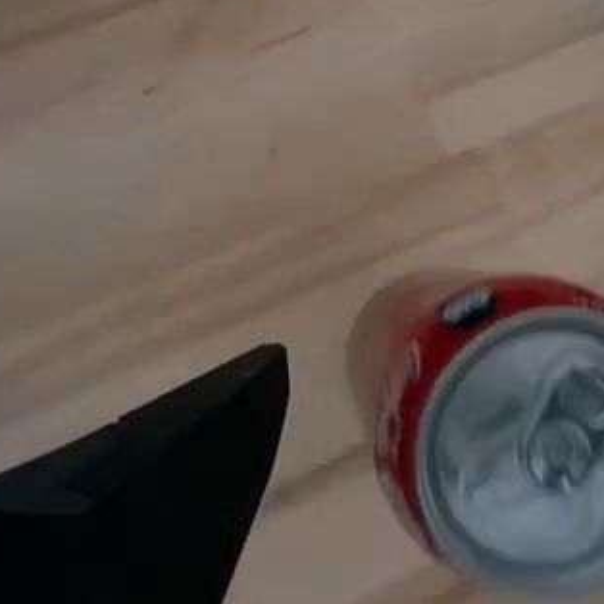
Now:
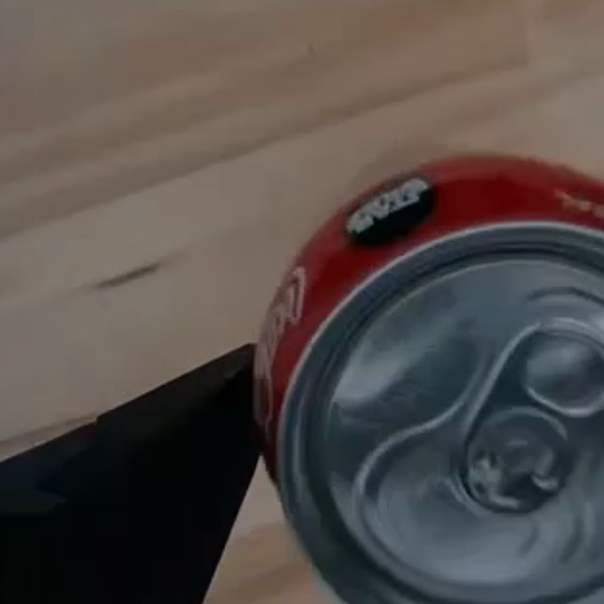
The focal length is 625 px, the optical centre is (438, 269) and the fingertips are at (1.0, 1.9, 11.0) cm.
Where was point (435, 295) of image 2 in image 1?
[501, 357]
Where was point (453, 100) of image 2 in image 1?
[449, 241]
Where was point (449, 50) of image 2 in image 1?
[443, 205]
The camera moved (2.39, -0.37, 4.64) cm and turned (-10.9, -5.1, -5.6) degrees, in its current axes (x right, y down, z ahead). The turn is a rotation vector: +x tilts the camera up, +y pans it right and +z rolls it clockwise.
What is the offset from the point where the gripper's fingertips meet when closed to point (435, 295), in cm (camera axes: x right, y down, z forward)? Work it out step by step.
Match in image 1: (501, 357)
Lens distortion: small
Corrected for the turn = (501, 357) rotated by (10.9, 5.1, 5.6) degrees = (554, 246)
Parallax in x = 554 - 435 = 119 px
Pixels from centre = 554 - 438 = 116 px
Depth = (focal length * move right - pixels from centre * move ahead) / parallax = (625 * 2.39 - 116 * 4.64) / 119 = (1493.75 - 538.24) / 119 = 955.51 / 119 = 8.0 cm
Right of the camera = (x - centre x) * depth / focal length = (435 - 438) * 8.0 / 625 = 0.0 cm
Down from the camera = (y - centre y) * depth / focal length = (295 - 269) * 8.0 / 625 = 0.3 cm
Offset = (right, down, depth) - fingertips = (0.0, 0.3, 8.0) - (1.0, 1.9, 11.0) = (-1.0, -1.6, -3.0) cm
If I closed now, would that point be between the fingertips? no
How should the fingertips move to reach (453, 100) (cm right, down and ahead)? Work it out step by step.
Match in image 1: (449, 241)
Lens distortion: small
Corrected for the turn = (449, 241) rotated by (10.9, 5.1, 5.6) degrees = (515, 123)
Parallax in x = 515 - 453 = 62 px
Pixels from centre = 515 - 438 = 77 px
Depth = (focal length * move right - pixels from centre * move ahead) / parallax = (625 * 2.39 - 77 * 4.64) / 62 = (1493.75 - 357.28) / 62 = 1136.47 / 62 = 18.3 cm
Right of the camera = (x - centre x) * depth / focal length = (453 - 438) * 18.3 / 625 = 0.4 cm
Down from the camera = (y - centre y) * depth / focal length = (100 - 269) * 18.3 / 625 = -4.9 cm
Offset = (right, down, depth) - fingertips = (0.4, -4.9, 18.3) - (1.0, 1.9, 11.0) = (-0.6, -6.8, 7.3) cm
If I closed now, would that point be between the fingertips? no
